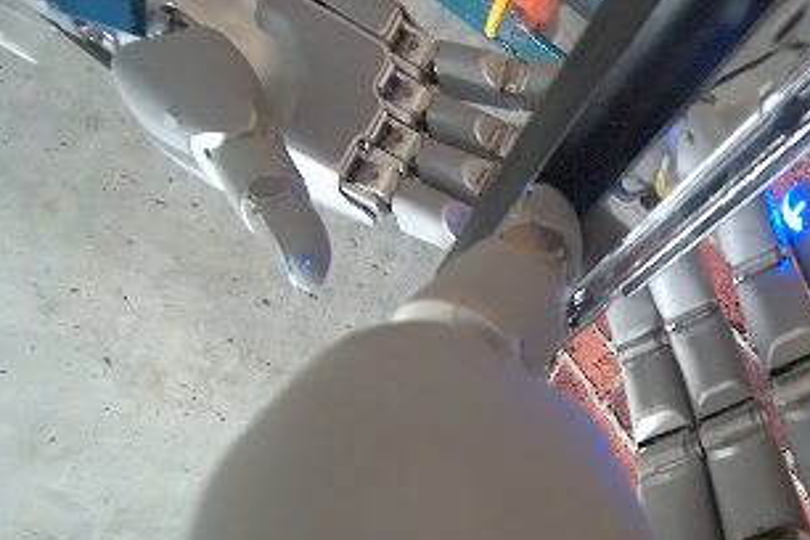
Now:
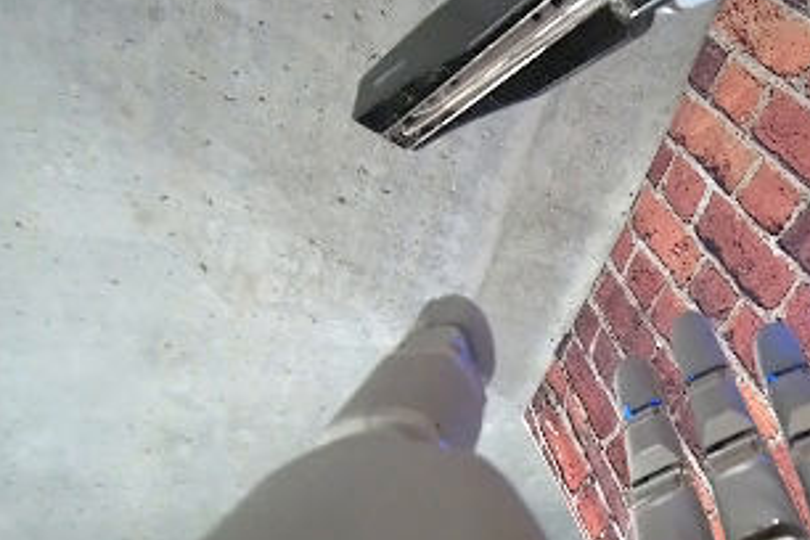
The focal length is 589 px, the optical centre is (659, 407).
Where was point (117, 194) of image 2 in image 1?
[23, 285]
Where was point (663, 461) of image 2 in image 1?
moved
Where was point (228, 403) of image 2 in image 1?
[114, 503]
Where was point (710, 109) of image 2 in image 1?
hidden
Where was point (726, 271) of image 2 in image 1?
hidden
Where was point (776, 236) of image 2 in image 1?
hidden
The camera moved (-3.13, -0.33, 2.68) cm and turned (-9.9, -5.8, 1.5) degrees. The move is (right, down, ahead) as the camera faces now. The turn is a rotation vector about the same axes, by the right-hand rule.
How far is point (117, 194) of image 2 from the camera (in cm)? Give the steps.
Match in image 1: (23, 285)
Lens distortion: small, but non-square pixels can throw off triangulation
Depth by eye ≈ 68.1 cm
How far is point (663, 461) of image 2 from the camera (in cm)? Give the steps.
Match in image 1: it moved, so can't triangulate
Depth by eye ≈ 13.4 cm
